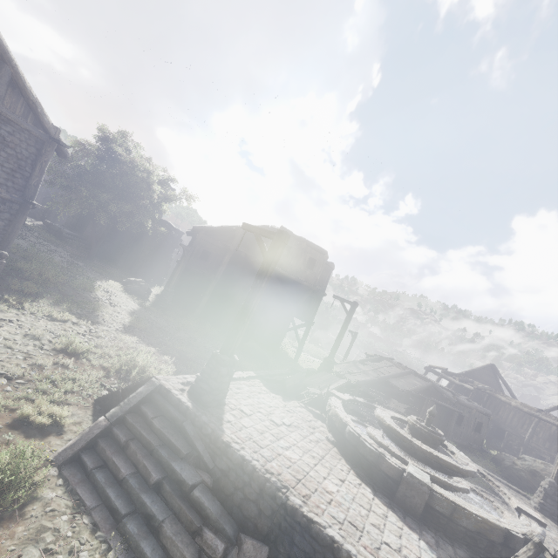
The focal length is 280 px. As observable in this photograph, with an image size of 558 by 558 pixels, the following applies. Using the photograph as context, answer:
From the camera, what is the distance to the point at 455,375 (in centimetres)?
3538

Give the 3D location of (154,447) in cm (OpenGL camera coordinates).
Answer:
(-250, -339, -561)

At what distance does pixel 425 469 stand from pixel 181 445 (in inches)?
273

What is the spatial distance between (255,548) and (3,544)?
3.58 metres

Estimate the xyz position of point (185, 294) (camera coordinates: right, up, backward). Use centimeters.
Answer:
(-864, -141, -2572)

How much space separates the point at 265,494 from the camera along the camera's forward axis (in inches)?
198

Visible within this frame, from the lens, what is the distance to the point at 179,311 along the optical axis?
2250cm

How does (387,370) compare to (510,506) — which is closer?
(510,506)

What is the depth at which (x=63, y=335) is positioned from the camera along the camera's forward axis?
1031 cm

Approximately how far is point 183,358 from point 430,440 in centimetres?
1062

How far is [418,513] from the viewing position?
627cm

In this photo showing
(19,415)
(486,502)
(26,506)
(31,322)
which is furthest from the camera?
(31,322)

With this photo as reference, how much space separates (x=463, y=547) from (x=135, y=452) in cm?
725

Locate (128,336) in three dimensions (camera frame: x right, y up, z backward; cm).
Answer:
(-711, -270, -1319)

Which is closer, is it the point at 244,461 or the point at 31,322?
the point at 244,461

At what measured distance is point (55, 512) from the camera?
14.9 feet

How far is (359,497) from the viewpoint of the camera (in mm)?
6082

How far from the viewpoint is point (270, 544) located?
4.79 m

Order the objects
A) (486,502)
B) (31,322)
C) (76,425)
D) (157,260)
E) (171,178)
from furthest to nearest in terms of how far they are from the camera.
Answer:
1. (157,260)
2. (171,178)
3. (31,322)
4. (486,502)
5. (76,425)

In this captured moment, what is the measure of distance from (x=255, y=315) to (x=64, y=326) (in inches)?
540

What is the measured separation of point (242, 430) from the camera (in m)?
6.56

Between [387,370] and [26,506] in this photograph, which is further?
[387,370]

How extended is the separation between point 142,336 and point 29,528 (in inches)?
409
